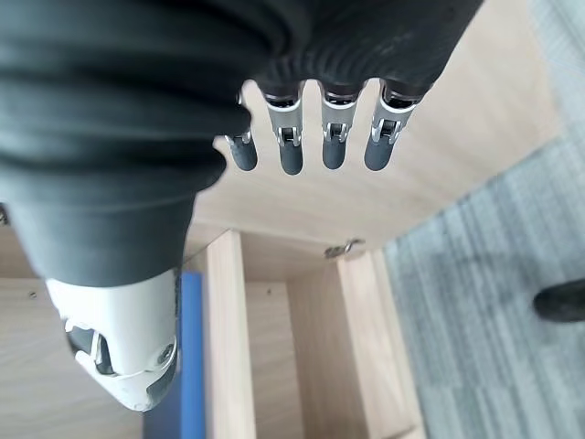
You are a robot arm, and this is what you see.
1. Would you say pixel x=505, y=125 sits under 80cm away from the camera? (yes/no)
Yes.
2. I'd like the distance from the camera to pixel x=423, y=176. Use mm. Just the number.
538
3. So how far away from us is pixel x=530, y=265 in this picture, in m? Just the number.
0.560
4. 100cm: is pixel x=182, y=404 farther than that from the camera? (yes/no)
No.
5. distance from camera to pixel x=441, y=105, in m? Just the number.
0.389
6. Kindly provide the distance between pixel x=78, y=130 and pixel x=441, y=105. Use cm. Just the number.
45.2
